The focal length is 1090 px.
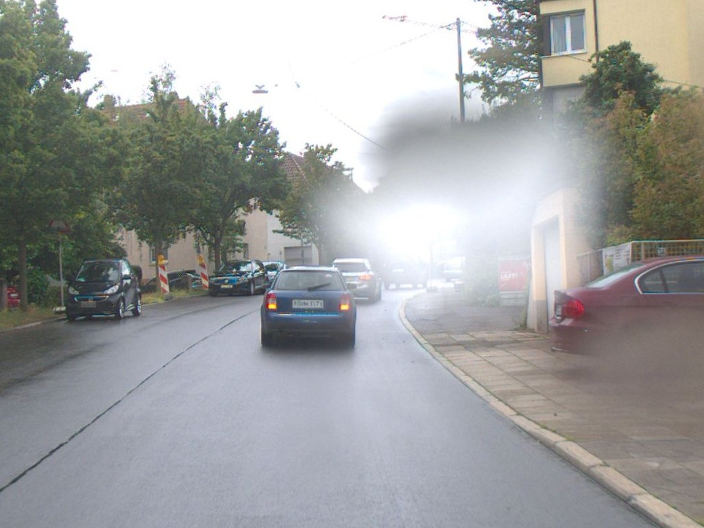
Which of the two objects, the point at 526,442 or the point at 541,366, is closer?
the point at 526,442

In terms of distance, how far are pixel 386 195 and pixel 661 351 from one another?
213 ft

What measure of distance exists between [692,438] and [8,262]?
33.8 metres

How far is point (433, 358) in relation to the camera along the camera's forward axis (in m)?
17.5

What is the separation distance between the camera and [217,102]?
185 feet

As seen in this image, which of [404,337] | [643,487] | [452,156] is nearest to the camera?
[643,487]

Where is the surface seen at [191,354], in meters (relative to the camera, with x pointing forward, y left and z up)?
(17.60, 2.58, -1.39)

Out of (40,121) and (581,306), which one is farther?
(40,121)

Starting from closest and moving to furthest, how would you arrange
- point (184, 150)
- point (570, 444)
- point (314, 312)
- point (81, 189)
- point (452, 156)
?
point (570, 444) → point (314, 312) → point (81, 189) → point (452, 156) → point (184, 150)

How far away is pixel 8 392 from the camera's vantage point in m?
13.3

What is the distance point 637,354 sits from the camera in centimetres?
1360

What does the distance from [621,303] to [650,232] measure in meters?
4.32

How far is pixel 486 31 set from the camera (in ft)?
201

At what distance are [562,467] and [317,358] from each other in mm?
9187

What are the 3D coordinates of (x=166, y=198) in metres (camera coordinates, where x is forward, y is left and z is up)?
(43.78, 7.45, 2.52)

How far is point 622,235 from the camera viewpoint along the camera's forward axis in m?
16.7

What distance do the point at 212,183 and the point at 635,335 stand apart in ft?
107

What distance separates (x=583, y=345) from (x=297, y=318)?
253 inches

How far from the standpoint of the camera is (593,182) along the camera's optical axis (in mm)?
17890

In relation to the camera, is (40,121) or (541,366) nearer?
(541,366)

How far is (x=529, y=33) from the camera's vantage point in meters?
58.9

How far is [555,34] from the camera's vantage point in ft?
155

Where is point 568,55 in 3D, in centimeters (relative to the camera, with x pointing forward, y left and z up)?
(4671, -923, 846)
